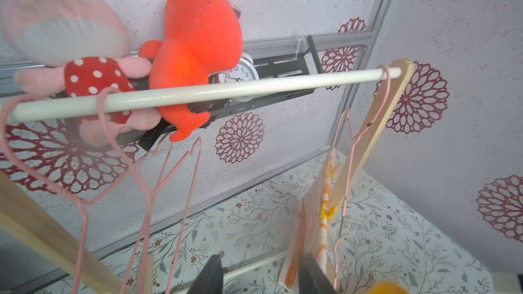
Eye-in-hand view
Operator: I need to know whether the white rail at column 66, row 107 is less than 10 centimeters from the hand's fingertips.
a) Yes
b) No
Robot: b
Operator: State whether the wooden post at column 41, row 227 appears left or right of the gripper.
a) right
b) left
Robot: b
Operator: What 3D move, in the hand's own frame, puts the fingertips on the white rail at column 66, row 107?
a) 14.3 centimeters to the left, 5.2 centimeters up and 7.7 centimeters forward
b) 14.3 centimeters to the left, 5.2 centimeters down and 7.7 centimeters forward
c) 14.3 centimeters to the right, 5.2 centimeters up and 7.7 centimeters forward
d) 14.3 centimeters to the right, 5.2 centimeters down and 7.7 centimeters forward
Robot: a
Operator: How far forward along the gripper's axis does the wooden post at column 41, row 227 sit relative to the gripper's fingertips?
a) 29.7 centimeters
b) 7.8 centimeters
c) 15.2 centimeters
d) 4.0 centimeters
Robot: b
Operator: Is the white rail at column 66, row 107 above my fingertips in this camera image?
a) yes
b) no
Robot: a
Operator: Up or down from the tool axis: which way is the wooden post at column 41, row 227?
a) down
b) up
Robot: a
